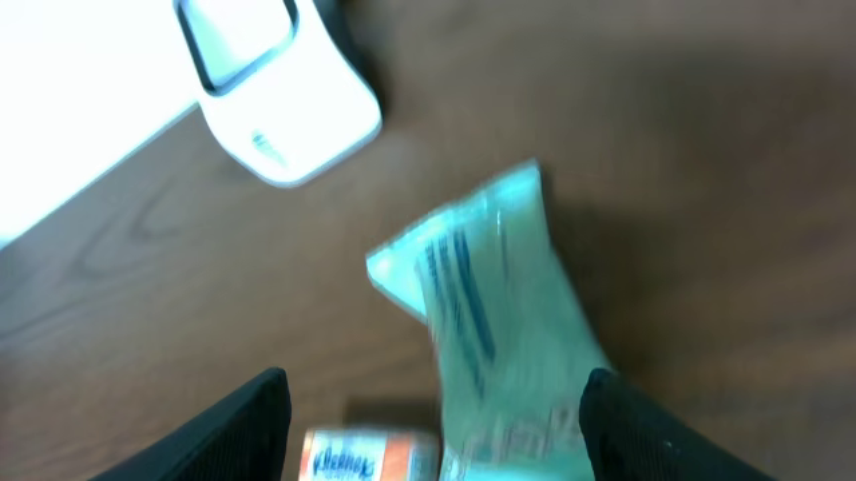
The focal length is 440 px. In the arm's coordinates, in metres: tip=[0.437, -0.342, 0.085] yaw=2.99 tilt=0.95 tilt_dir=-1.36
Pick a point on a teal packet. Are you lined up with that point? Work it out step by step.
Teal packet: at (471, 271)
Going straight down, the gripper lands at: (499, 406)
Error right in the picture ≈ -0.009 m
Error up in the picture ≈ 0.047 m
Picture right, in the arm's axes = (cos(yaw), sin(yaw)) = (cos(2.99), sin(2.99)) = (-0.989, 0.151)
Picture up, in the arm's axes = (-sin(yaw), cos(yaw)) = (-0.151, -0.989)
Move = error right × picture right + error up × picture up = -0.009 × (-0.989, 0.151) + 0.047 × (-0.151, -0.989) = (0.002, -0.048) m
New position = tip + move = (0.437, -0.342) + (0.002, -0.048) = (0.439, -0.390) m
Length of the move = √(0.002² + (-0.048)²) = 0.048 m
Lined up (within 0.02 m)? 0.048 ≥ 0.02, so no
